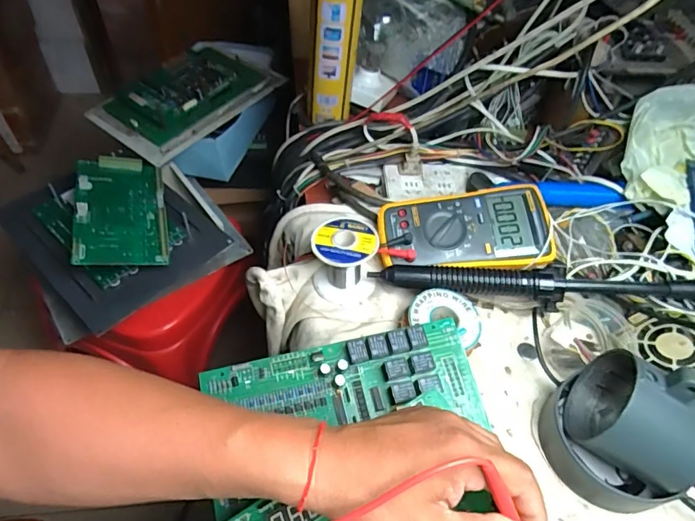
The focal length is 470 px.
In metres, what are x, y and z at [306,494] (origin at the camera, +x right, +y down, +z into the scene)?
(-0.023, 0.132, 0.267)

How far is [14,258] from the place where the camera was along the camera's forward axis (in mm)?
1339

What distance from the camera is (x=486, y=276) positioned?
47.1cm

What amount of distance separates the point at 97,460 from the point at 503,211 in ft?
1.415

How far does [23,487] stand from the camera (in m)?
0.278

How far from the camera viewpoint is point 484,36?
0.711m

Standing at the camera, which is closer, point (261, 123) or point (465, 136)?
point (465, 136)

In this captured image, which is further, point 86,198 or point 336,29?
point 86,198

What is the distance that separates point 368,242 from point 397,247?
4.9 cm

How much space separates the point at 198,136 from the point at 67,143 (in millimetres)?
920

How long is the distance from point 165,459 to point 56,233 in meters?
0.531

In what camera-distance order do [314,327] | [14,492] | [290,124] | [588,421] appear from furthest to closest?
[290,124] → [314,327] → [588,421] → [14,492]

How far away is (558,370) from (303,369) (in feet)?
0.805

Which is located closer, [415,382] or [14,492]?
[14,492]

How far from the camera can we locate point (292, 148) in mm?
677

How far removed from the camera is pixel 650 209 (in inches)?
21.81

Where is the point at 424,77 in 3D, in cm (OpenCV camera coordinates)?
(11.4, -27.2, 70.7)

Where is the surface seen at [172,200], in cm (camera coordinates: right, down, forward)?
(-28.2, -9.7, 74.8)

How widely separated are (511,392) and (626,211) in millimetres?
273

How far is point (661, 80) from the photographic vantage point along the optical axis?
0.579 m

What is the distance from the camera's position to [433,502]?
0.260 meters

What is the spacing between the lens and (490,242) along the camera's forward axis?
1.636 ft

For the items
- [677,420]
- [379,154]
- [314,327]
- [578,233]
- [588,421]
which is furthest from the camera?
[379,154]
